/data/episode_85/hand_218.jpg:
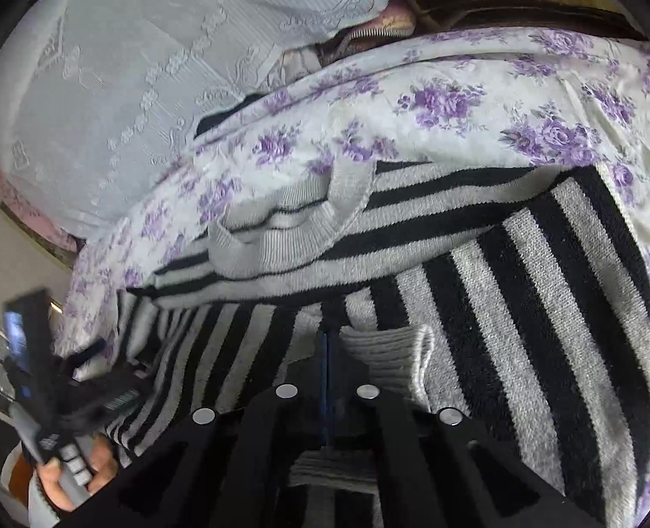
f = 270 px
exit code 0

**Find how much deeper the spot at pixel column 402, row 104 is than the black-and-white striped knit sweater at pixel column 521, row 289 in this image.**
My estimate is 90 millimetres.

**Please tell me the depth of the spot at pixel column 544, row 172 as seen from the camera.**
The camera is 99 millimetres from the spot at pixel column 544, row 172.

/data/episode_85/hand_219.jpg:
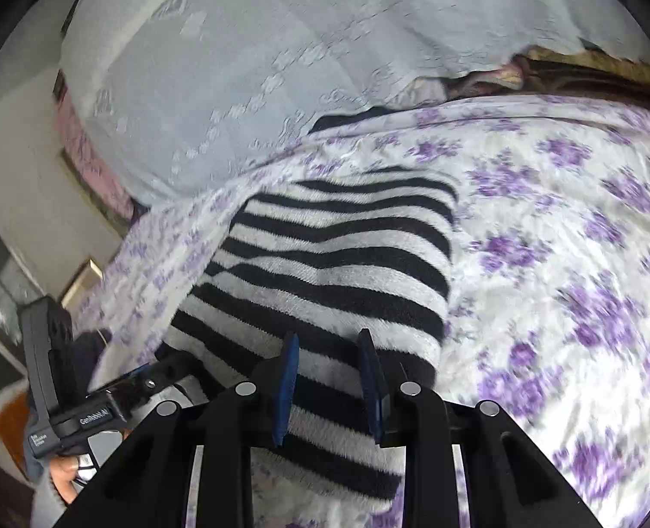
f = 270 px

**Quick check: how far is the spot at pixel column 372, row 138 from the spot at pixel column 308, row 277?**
My estimate is 275 millimetres.

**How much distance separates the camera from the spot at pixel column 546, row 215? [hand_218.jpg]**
It's about 80 millimetres away.

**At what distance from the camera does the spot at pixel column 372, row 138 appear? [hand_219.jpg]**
Maybe 354 millimetres.

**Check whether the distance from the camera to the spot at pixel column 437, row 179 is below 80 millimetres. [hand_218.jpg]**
No.

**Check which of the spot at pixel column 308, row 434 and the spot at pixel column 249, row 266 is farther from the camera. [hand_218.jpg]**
The spot at pixel column 249, row 266 is more distant.

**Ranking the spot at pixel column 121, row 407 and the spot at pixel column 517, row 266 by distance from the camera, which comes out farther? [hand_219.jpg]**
The spot at pixel column 517, row 266, by depth.

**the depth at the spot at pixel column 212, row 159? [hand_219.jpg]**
The camera is 668 millimetres from the spot at pixel column 212, row 159.

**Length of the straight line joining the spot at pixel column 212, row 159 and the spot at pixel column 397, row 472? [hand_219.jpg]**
Approximately 783 millimetres.

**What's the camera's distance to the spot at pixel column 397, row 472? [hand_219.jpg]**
The depth is 90 millimetres.

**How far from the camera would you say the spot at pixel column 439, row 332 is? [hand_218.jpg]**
That's 93 millimetres.

